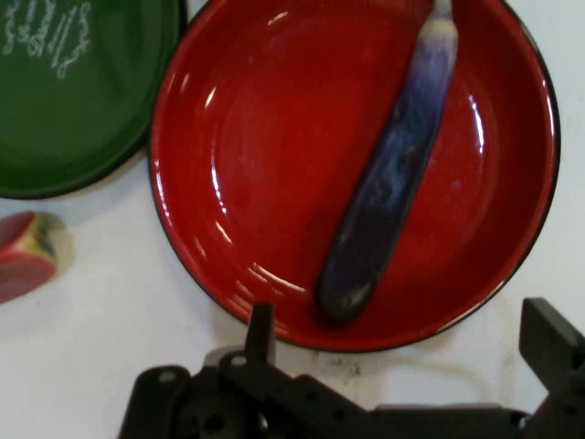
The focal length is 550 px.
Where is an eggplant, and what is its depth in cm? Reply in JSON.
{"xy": [358, 258], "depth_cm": 33.7}
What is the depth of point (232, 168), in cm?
37.5
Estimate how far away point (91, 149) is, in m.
0.377
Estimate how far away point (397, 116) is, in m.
0.335
